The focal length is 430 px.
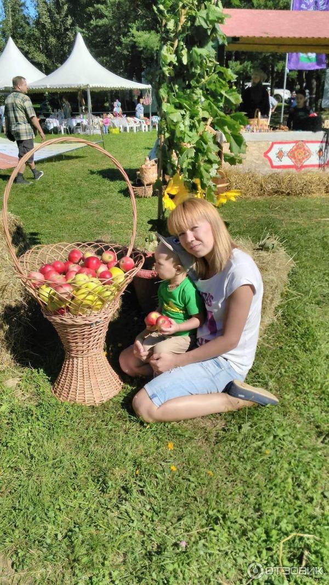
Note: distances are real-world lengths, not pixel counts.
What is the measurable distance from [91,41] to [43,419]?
43786 millimetres

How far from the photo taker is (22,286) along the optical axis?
359 cm

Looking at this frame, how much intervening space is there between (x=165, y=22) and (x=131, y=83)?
18.5 m

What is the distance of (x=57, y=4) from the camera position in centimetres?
4491

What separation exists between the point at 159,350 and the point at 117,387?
490 millimetres

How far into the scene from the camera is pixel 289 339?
362 centimetres

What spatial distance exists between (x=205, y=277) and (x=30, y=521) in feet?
5.59

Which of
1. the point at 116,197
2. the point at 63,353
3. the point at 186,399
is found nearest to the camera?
the point at 186,399

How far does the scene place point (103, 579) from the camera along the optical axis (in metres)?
1.91

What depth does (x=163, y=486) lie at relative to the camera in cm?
238

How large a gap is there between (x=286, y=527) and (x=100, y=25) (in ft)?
141

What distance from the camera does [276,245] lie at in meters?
4.31

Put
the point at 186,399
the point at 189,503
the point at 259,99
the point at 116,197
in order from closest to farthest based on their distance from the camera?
the point at 189,503 < the point at 186,399 < the point at 116,197 < the point at 259,99

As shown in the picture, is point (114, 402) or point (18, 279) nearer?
point (114, 402)

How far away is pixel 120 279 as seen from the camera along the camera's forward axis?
266cm

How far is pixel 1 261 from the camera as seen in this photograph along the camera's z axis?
385 centimetres

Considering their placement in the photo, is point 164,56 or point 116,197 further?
point 116,197

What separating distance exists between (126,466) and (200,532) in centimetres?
57

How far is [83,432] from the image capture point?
2742 millimetres

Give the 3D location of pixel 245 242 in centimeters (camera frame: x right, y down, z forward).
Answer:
(81, -50, 434)

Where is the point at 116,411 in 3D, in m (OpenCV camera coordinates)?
(-0.32, 0.80, 2.92)

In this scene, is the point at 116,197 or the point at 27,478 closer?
the point at 27,478

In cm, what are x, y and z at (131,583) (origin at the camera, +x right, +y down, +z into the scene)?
(-14, 128, 190)
